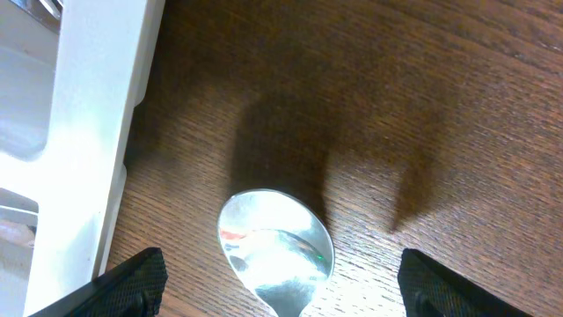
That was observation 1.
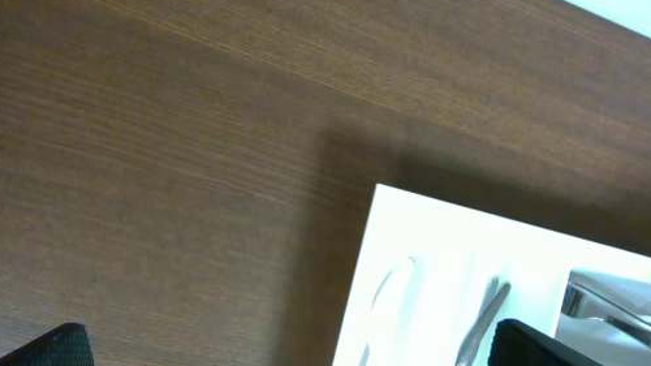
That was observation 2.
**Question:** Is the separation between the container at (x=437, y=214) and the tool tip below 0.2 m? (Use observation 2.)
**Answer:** no

